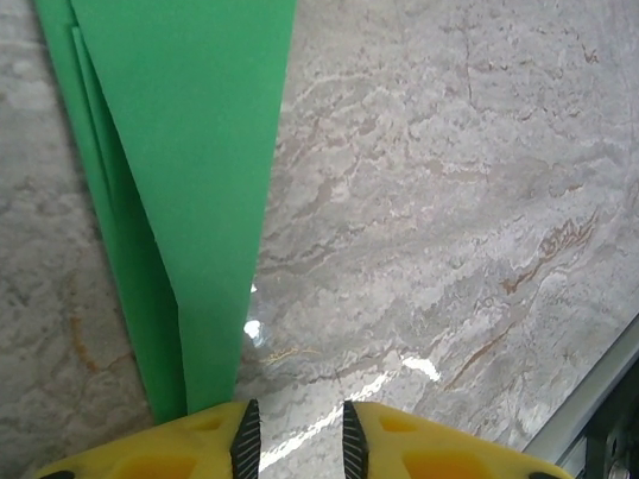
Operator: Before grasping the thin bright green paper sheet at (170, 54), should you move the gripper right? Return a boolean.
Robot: False
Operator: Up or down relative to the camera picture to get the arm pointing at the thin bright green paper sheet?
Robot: Up.
